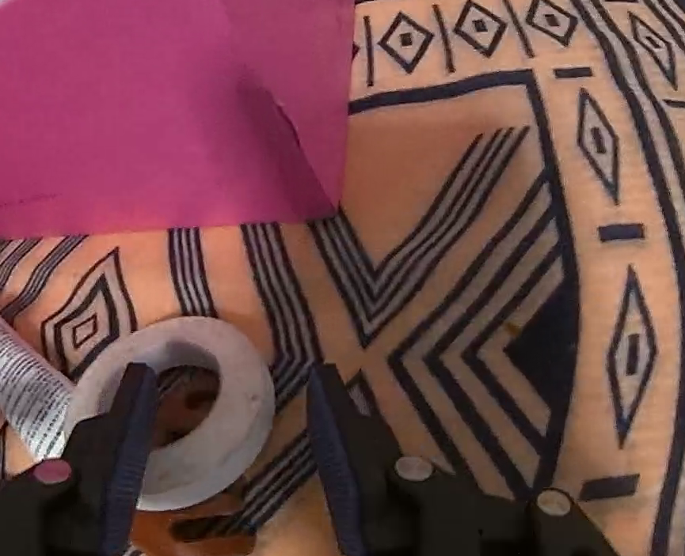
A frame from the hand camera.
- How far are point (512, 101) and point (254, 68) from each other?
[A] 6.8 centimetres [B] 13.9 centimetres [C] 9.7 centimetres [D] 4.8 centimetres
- C
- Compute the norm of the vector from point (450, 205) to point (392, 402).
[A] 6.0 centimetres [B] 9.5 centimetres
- A
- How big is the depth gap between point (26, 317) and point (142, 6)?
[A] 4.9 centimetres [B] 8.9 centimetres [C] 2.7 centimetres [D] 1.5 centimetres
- B
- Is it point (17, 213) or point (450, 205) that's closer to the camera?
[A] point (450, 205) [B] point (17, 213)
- A
